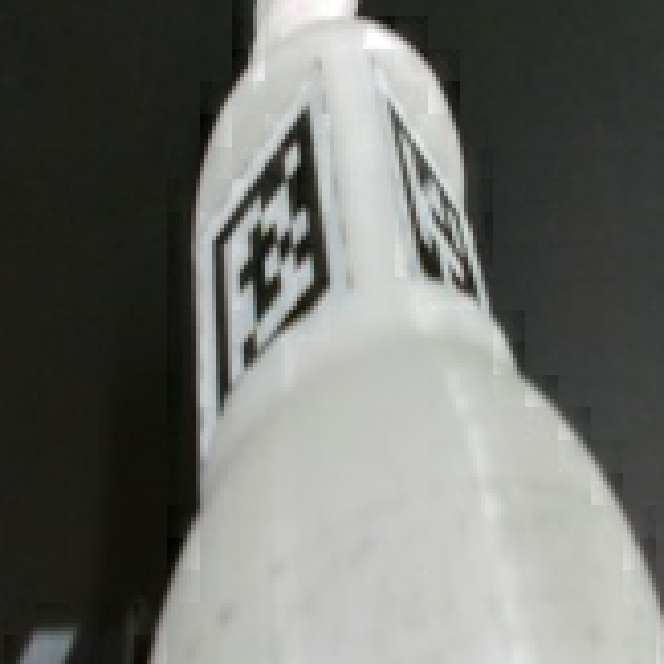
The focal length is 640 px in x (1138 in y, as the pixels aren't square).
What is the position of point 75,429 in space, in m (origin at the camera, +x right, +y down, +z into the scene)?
(-0.045, 0.010, 0.115)

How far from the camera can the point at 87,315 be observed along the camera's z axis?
0.123 meters

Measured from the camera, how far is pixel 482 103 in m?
0.154

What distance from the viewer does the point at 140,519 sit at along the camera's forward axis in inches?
4.37

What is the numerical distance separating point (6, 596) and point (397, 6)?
113mm

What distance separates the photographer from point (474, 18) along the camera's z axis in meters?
0.164

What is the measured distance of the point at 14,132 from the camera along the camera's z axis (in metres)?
0.135

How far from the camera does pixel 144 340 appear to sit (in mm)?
123

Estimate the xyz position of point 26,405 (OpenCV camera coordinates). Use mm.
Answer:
(-53, 7, 115)

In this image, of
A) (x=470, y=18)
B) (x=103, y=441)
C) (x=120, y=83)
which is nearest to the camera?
(x=103, y=441)

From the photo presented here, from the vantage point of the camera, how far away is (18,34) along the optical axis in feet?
0.469

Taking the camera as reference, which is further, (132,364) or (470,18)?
(470,18)

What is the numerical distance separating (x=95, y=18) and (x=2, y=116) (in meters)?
0.024

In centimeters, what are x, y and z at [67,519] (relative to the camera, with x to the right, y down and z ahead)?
(-4.4, 1.7, 11.0)

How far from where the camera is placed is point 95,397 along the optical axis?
118 millimetres

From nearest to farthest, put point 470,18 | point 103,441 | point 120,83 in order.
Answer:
point 103,441
point 120,83
point 470,18

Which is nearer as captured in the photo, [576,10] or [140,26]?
[140,26]

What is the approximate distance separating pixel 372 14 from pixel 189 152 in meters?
0.051

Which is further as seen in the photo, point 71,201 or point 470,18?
point 470,18

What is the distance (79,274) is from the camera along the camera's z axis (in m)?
0.125

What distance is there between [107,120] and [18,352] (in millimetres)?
35
